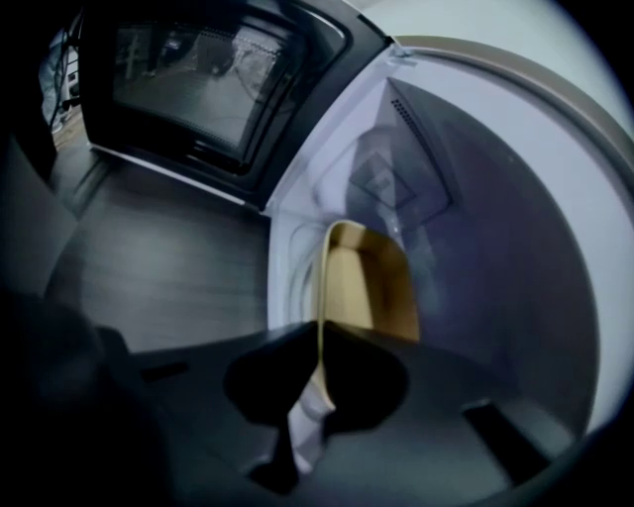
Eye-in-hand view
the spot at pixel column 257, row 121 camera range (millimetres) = 116
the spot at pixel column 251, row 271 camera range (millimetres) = 173
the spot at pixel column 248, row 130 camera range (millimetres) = 124
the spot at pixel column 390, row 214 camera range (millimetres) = 267
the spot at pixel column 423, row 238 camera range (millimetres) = 263
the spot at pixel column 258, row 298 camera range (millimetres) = 166
